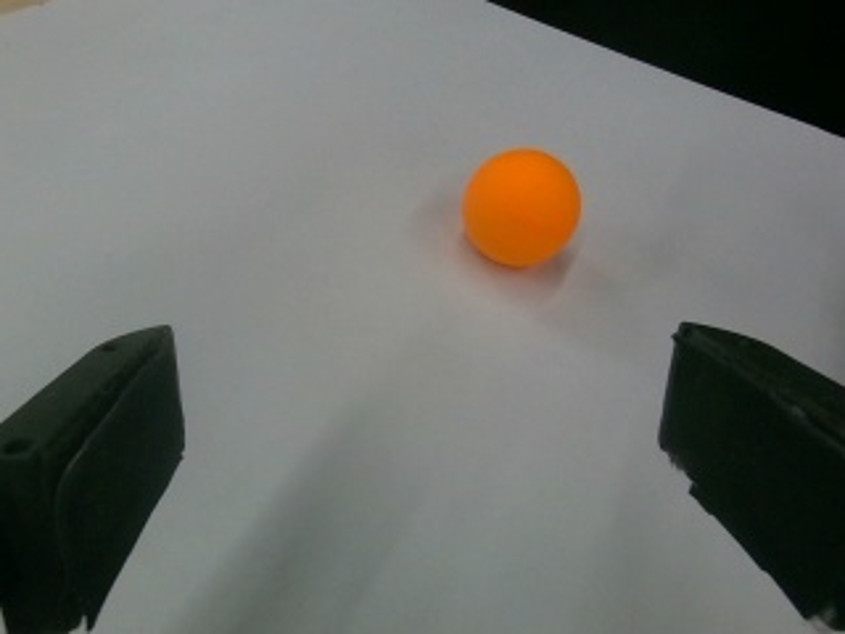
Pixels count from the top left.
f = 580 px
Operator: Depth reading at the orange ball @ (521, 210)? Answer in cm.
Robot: 18.5 cm
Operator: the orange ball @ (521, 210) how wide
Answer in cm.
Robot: 3.7 cm
